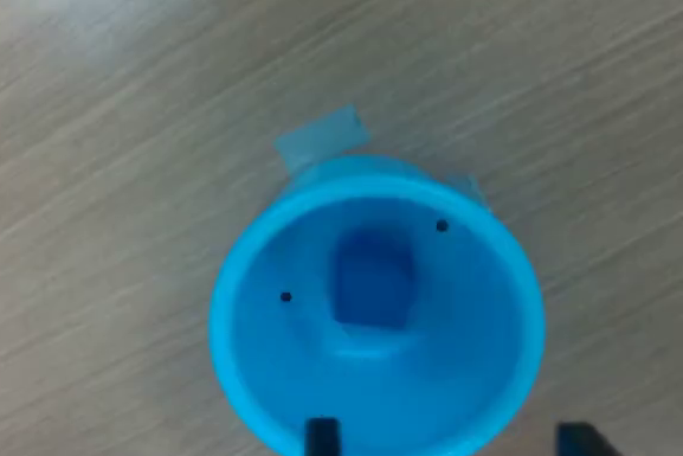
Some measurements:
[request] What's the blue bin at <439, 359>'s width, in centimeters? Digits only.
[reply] 9.9
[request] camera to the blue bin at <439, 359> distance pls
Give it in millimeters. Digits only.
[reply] 270
